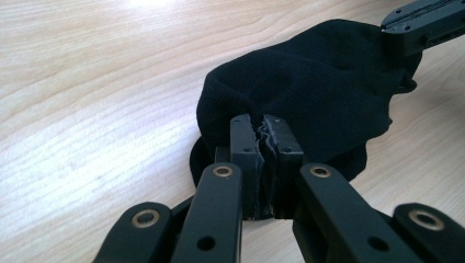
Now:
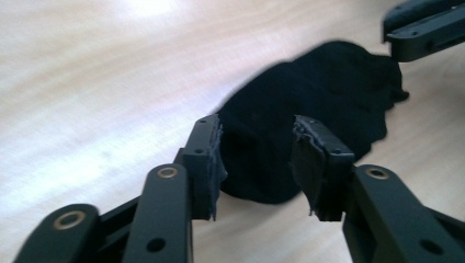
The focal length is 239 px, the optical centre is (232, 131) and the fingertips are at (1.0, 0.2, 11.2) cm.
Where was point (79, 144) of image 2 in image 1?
[72, 167]
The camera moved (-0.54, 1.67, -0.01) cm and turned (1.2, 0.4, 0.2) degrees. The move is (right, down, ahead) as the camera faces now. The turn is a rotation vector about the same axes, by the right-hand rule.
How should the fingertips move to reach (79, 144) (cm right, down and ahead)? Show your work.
In image 1: (72, 167)
Lens distortion: small
Corrected for the turn = (72, 167) rotated by (-1.2, -0.4, -0.2) degrees = (69, 173)
Parallax in y = 173 − 144 = 29 px
Pixels from centre = 173 − 131 = 42 px
Depth = (focal length × move down − pixels from centre × move ahead) / parallax = (239 × 1.67 − 42 × (-0.01)) / 29 = (399.13 − (-0.42)) / 29 = 399.55 / 29 = 13.8 cm
Right of the camera = (x − centre x) × depth / focal length = (79 − 232) × 13.8 / 239 = -8.8 cm
Down from the camera = (y − centre y) × depth / focal length = (144 − 131) × 13.8 / 239 = 0.8 cm
Offset = (right, down, depth) − fingertips = (-8.8, 0.8, 13.8) − (1.0, 0.2, 11.2) = (-9.8, 0.6, 2.6) cm
Between the fingers? no
